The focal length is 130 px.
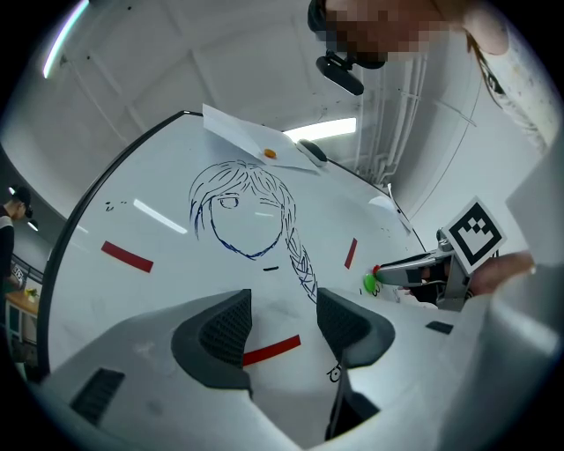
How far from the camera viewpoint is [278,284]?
0.131 m

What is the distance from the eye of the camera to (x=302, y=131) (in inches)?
53.26

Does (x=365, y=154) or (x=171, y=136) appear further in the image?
(x=365, y=154)

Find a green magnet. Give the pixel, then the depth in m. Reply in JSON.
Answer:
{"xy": [370, 284], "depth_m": 0.179}

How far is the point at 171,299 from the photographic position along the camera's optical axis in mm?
81

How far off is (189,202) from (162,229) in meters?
0.046

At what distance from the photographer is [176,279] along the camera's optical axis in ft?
0.299

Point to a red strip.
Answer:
(272, 350)

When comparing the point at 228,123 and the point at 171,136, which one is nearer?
the point at 171,136

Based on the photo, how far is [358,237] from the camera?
0.829 feet

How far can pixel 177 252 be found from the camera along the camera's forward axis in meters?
0.104

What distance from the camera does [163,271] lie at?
0.089m

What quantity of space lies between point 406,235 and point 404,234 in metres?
0.027

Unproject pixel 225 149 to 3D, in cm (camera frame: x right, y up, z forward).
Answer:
(-11.6, 15.1, 23.1)

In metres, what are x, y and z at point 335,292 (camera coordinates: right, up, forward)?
(0.036, -0.046, 0.083)

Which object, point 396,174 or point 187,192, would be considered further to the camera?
point 396,174

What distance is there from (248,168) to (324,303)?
22.9 cm

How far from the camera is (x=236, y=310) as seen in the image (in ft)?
0.229

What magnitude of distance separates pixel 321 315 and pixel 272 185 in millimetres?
201
